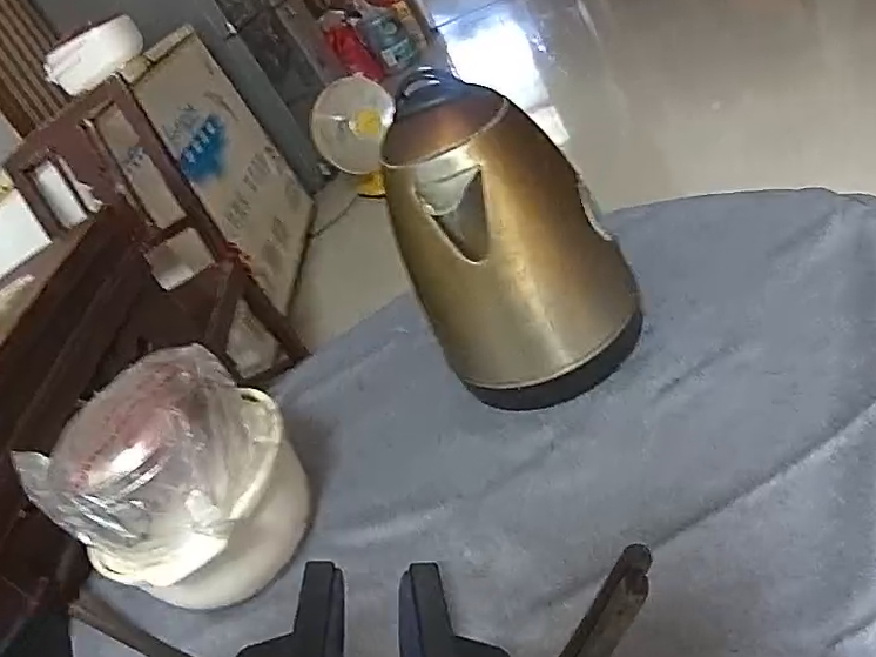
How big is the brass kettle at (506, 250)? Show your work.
Actual size ≈ 25.6 cm
Endpoints: (418, 73), (577, 393)
Size in the image = √((577 - 418)² + (393 - 73)²) = 357 px
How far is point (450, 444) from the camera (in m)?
0.552
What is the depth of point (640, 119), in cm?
204.0
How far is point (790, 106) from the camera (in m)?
1.688
